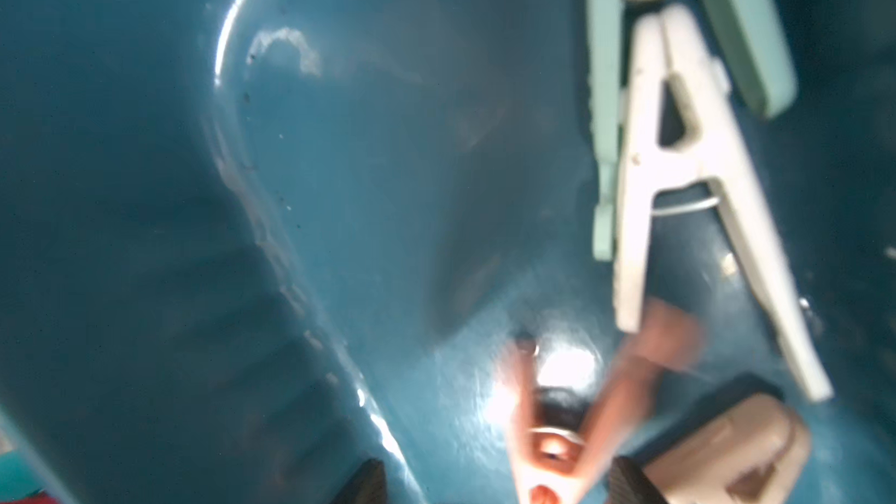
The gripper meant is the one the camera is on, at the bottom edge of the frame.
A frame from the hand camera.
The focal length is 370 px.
<question>Say whether the dark teal bin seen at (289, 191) is less than 5cm from the pincer tips. (Y/N)</question>
<answer>N.</answer>
<question>How far sideways must you move the gripper to be aligned with the tan clothespin seen at (733, 469)? Use a full sentence.</question>
<answer>The lateral offset of the tan clothespin seen at (733, 469) from the gripper fingertips is 6cm right.</answer>
<question>Give the depth of the tan clothespin seen at (733, 469) relative to the camera. Use a full sentence.</question>
<answer>The tan clothespin seen at (733, 469) is at a depth of 9cm.</answer>
<question>In the wrist camera's image, what's the vertical gap between the tan clothespin seen at (733, 469) and the gripper's pointing direction? Use a full sentence.</question>
<answer>According to the wrist camera, the tan clothespin seen at (733, 469) sits relative to the claw's center line at 1cm up.</answer>
